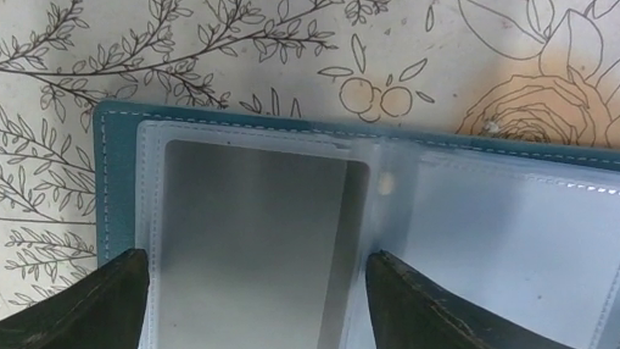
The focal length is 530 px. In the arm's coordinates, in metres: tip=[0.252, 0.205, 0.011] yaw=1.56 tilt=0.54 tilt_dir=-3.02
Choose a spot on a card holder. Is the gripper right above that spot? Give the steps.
Card holder: pixel (271, 205)
Where the gripper would land: (257, 260)
Error right in the picture ≈ 0.004 m
Error up in the picture ≈ 0.017 m
Picture right, in the arm's axes = (cos(yaw), sin(yaw)) = (cos(1.56), sin(1.56)) = (0.011, 1.000)
Picture up, in the arm's axes = (-sin(yaw), cos(yaw)) = (-1.000, 0.011)
Move = error right * picture right + error up * picture up = 0.004 * (0.011, 1.000) + 0.017 * (-1.000, 0.011) = (-0.017, 0.004) m
New position = tip + move = (0.252, 0.205) + (-0.017, 0.004) = (0.235, 0.209) m
Distance to move = sqrt((-0.017)^2 + 0.004^2) = 0.017 m
Lined up (within 0.02 m)? 0.017 < 0.02, so yes
